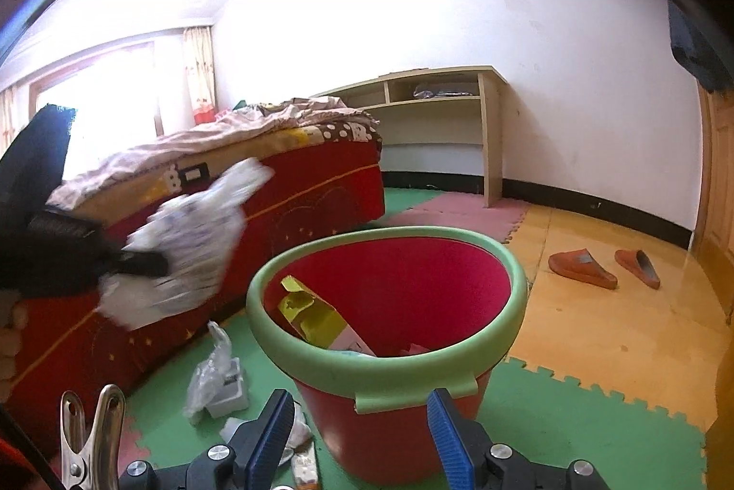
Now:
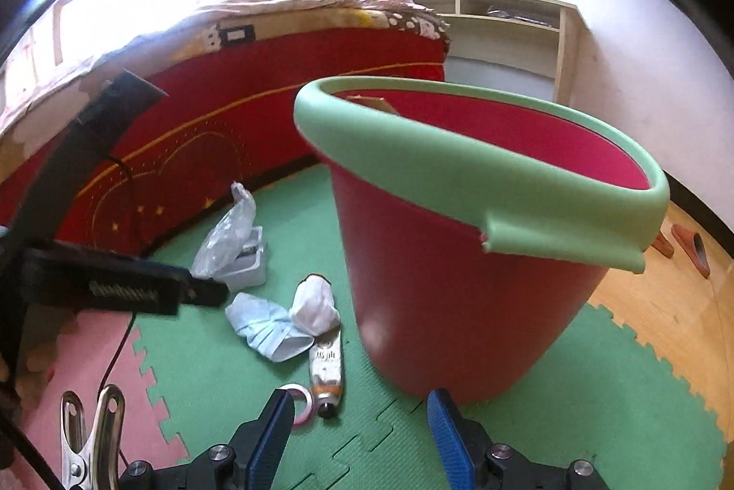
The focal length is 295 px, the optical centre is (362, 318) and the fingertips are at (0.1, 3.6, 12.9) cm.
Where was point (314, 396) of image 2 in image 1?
out of view
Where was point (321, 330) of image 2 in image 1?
[297, 443]
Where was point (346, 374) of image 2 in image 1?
[321, 475]
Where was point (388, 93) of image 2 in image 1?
[314, 258]
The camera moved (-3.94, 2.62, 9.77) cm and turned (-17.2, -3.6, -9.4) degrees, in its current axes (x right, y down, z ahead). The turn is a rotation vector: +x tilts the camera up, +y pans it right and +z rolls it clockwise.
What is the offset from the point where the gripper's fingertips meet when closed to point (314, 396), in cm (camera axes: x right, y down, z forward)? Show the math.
Same point in image 1: out of view, so can't triangulate
Depth: about 29.2 cm
Right of the camera: about -4.9 cm
Down from the camera: about 8.0 cm
Offset = (right, down, depth) - fingertips = (-4.9, 8.0, 29.2) - (0.1, 3.6, 12.9) = (-5.0, 4.4, 16.3) cm
Is that point where the fingertips would close? no
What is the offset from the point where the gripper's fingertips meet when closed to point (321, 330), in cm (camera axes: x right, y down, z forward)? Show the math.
Same point in image 1: (297, 443)
Lens distortion: too large to triangulate
Depth: about 33.3 cm
Right of the camera = (x - centre x) * depth / focal length = (321 - 362) * 33.3 / 295 = -4.6 cm
Down from the camera = (y - centre y) * depth / focal length = (330 - 318) * 33.3 / 295 = 1.4 cm
Offset = (right, down, depth) - fingertips = (-4.6, 1.4, 33.3) - (0.1, 3.6, 12.9) = (-4.7, -2.2, 20.4) cm
Is that point where the fingertips would close? no
